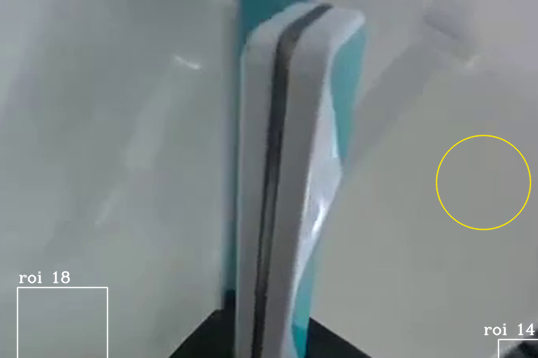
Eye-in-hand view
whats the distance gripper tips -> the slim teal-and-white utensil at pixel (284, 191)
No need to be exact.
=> The distance from the fingertips to the slim teal-and-white utensil at pixel (284, 191) is 53 mm.
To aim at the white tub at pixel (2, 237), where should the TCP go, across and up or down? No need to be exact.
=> To line the gripper up with the white tub at pixel (2, 237), it should move 62 mm left and 15 mm up.
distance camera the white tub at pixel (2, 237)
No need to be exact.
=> The white tub at pixel (2, 237) appears at a camera distance of 123 mm.
